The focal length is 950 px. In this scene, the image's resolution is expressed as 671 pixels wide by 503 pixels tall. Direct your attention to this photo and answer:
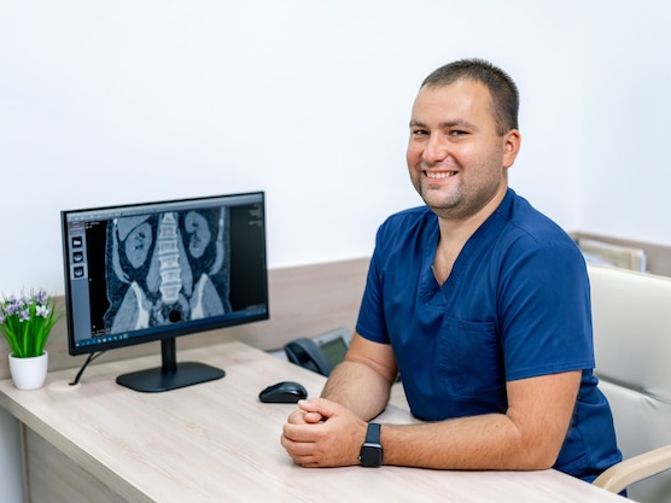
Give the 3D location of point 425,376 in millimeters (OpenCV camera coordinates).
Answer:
(173, 242, 1837)

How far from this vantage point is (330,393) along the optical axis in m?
1.90

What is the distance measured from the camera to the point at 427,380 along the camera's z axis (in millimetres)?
1832

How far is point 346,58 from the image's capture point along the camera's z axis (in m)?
2.61

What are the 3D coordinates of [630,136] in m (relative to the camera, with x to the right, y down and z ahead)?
(0.91, -0.35, 2.95)

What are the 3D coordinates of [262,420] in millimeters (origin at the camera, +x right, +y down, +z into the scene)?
(-144, 333, 1876)

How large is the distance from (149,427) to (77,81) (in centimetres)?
85

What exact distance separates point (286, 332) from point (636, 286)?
98 centimetres

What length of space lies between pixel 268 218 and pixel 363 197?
1.07ft

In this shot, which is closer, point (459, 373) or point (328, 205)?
point (459, 373)

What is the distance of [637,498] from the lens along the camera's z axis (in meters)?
1.93

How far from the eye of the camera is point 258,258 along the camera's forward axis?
2.27 m

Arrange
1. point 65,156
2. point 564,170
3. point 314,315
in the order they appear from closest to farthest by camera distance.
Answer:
point 65,156
point 314,315
point 564,170

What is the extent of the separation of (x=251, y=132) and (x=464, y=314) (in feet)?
3.12

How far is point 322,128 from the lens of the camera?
2594mm

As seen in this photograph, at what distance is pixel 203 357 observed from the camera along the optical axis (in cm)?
233

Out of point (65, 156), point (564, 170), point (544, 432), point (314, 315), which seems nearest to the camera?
point (544, 432)

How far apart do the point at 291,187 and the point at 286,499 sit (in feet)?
3.97

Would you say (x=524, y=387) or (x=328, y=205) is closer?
(x=524, y=387)

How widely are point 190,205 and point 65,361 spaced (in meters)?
0.48

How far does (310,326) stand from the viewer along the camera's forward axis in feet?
8.59

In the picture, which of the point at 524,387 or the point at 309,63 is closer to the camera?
the point at 524,387

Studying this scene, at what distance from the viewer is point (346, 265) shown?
267 cm
